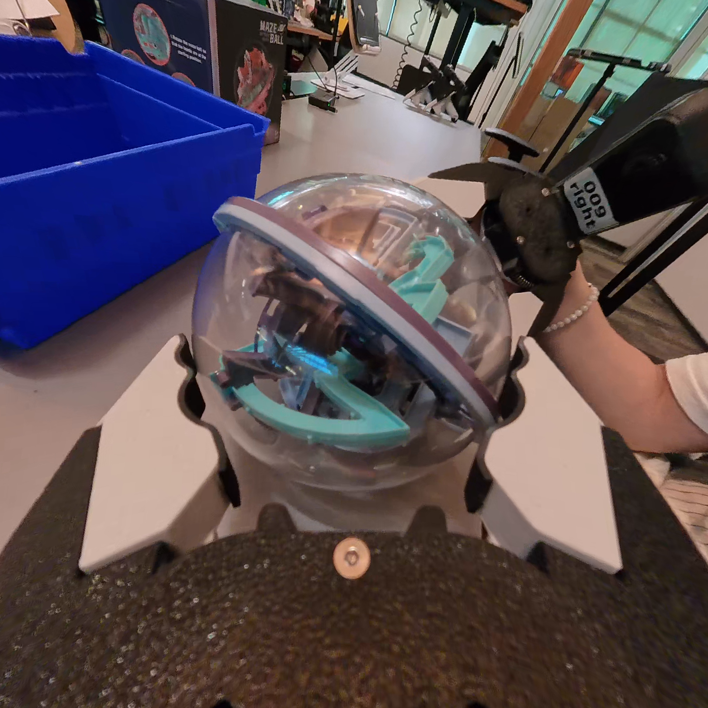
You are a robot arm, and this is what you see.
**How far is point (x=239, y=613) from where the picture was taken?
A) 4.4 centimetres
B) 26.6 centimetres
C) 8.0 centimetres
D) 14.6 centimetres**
A)

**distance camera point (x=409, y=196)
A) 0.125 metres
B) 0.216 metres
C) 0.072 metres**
A)

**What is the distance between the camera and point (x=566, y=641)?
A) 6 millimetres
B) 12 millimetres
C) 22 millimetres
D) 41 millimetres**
D)

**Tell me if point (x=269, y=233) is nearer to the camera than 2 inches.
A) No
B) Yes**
A)

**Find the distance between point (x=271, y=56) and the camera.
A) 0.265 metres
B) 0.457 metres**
B)

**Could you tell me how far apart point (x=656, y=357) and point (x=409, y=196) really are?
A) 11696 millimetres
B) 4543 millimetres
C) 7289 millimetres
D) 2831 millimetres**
D)

